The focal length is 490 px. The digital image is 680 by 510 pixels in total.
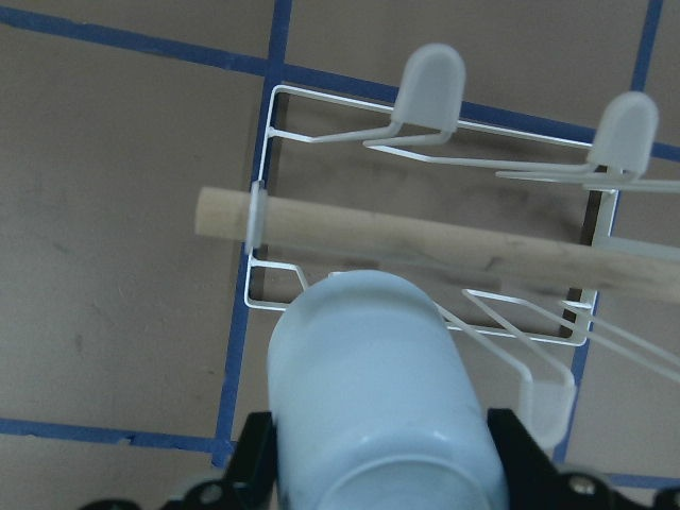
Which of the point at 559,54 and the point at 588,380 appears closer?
the point at 559,54

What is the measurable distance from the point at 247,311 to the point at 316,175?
0.10 m

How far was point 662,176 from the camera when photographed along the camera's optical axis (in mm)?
336

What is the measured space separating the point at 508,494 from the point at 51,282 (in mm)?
275

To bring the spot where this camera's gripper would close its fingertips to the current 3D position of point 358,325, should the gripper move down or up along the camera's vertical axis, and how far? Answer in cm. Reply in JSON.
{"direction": "up", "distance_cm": 3.8}

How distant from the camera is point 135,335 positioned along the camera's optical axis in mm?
302

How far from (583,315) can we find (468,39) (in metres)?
0.20

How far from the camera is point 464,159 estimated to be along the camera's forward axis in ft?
1.03

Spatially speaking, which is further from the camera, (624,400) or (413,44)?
(624,400)

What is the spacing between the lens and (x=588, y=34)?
315 millimetres

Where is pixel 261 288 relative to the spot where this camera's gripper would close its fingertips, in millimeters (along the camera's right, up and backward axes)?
(-63, 37, -148)

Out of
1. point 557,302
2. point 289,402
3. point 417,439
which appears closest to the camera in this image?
point 417,439

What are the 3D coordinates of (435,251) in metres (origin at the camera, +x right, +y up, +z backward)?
(0.025, 0.000, -0.140)

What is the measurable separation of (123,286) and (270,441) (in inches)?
7.74

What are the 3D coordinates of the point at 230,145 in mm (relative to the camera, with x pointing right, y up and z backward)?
(-70, 64, -295)

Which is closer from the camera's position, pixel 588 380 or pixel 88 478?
pixel 88 478

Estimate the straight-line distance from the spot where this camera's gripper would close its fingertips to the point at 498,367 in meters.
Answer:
0.20

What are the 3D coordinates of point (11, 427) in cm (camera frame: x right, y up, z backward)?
(-20.6, -10.8, -29.9)

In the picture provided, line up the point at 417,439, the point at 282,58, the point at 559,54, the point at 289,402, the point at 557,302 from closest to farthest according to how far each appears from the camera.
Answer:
1. the point at 417,439
2. the point at 289,402
3. the point at 282,58
4. the point at 559,54
5. the point at 557,302

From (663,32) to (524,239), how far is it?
275mm

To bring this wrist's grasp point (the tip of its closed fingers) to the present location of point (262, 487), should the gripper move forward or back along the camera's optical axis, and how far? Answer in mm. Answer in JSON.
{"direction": "back", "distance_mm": 32}

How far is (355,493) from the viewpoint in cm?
11.3

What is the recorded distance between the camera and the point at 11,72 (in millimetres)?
273

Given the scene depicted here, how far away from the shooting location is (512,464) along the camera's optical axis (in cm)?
12.6

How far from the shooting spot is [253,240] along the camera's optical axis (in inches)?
5.18

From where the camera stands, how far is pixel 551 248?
146mm

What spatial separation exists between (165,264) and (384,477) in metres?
0.23
